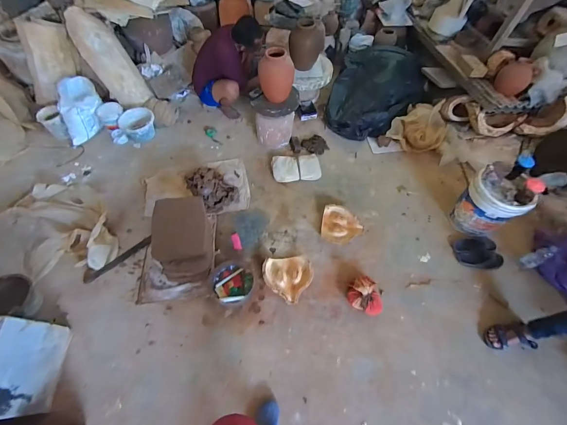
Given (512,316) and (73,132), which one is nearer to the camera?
(512,316)

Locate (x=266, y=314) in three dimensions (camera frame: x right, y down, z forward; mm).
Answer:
(-90, 546, 1460)

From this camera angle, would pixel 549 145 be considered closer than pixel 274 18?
Yes

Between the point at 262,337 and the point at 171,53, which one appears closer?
the point at 262,337

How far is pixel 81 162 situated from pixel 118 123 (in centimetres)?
38.4

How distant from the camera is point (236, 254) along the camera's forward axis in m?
1.62

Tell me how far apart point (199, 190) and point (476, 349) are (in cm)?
170.7

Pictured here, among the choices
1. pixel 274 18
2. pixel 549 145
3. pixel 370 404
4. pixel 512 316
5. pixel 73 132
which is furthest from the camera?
pixel 274 18

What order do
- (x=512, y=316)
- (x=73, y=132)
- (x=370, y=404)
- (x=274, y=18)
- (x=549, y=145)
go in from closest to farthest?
(x=370, y=404) → (x=512, y=316) → (x=549, y=145) → (x=73, y=132) → (x=274, y=18)

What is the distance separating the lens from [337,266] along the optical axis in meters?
1.57

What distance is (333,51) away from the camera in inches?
99.33

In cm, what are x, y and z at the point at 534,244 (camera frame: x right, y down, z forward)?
(150.9, 19.1, 164.3)

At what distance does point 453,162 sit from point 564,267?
865mm

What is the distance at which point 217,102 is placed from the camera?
213.1 centimetres

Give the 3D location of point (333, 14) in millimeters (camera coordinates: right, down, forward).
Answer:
(439, -1723, 2384)

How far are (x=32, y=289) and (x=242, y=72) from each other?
1.84m

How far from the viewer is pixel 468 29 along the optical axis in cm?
207.0

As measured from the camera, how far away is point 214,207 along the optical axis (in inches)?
68.76

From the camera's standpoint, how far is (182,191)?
1.88 metres

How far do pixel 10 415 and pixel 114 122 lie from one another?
1.68 metres

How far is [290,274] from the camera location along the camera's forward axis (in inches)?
60.37

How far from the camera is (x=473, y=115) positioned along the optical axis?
1.98 meters

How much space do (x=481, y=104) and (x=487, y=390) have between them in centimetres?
178.2
